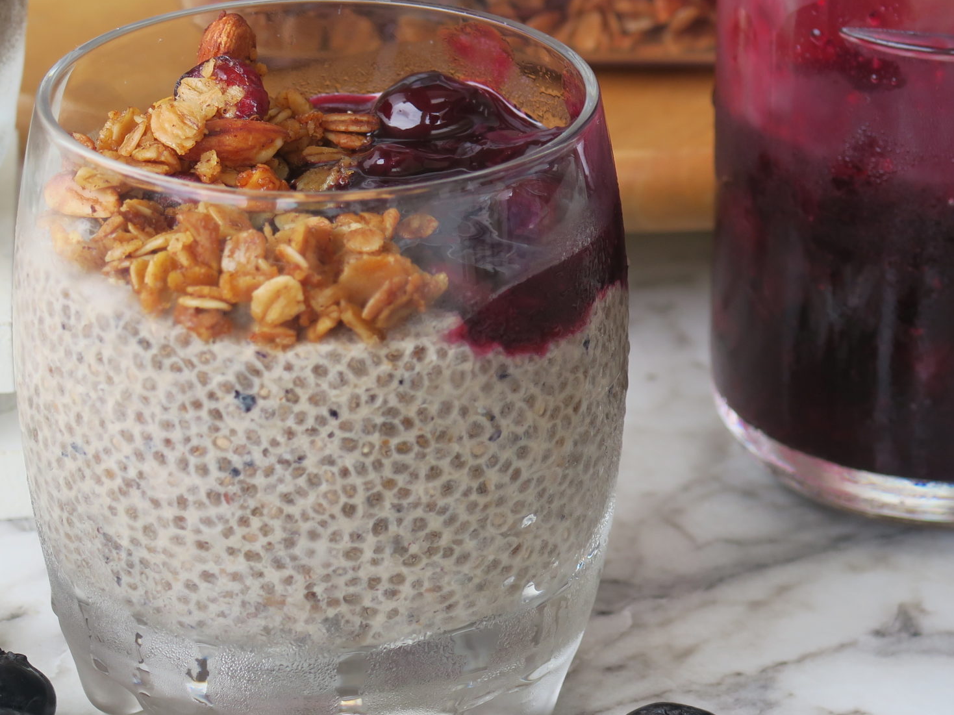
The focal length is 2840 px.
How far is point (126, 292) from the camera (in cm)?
34.9
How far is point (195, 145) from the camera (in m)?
0.363
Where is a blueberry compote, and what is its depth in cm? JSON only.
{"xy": [940, 132], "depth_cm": 40.3}
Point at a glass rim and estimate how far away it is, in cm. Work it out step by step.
Location: (290, 196)
Edges: (31, 116), (599, 106)
Apparent size = √((599 − 31)² + (116 − 106)²) = 568 px
True size ≈ 7.1 cm
Depth = focal length × true size ÷ apparent size = 2840 × 7.1 ÷ 568 = 35.5 cm
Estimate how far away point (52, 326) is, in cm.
35.9
